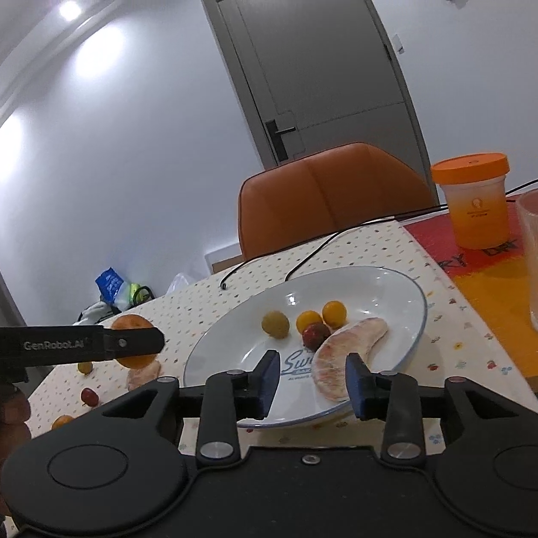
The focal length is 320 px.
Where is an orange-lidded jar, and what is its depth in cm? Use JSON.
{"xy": [473, 201], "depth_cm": 33.2}
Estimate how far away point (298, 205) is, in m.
0.730
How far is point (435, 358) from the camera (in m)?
0.222
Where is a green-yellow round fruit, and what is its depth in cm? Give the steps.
Position in the image: (275, 324)
Opposite edges: (261, 325), (289, 325)
Apparent size = 289 - 261 = 28 px
Actual size ≈ 2.8 cm
Distance = focal length * actual size / apparent size = 320 * 2.8 / 28 = 32.0 cm
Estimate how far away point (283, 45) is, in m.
1.386
